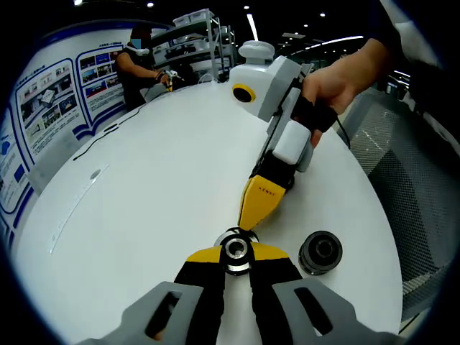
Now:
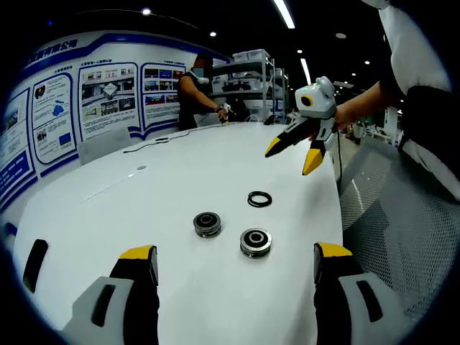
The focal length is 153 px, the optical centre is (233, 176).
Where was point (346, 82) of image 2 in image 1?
[296, 33]
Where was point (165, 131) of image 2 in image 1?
[113, 117]
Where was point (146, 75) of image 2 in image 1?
[82, 66]
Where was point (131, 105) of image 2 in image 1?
[73, 103]
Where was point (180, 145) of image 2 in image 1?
[131, 129]
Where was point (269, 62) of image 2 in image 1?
[213, 21]
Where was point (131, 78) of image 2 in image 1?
[68, 75]
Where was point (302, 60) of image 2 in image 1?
[248, 15]
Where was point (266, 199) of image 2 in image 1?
hidden
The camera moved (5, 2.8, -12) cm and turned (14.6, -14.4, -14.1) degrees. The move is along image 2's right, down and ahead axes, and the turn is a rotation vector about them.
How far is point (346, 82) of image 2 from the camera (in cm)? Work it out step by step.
Same point in image 1: (296, 33)
Lens distortion: too large to triangulate
Depth by eye ≈ 367.8 cm
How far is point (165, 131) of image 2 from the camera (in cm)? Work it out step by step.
Same point in image 1: (113, 117)
Lens distortion: too large to triangulate
Depth by eye ≈ 228.3 cm
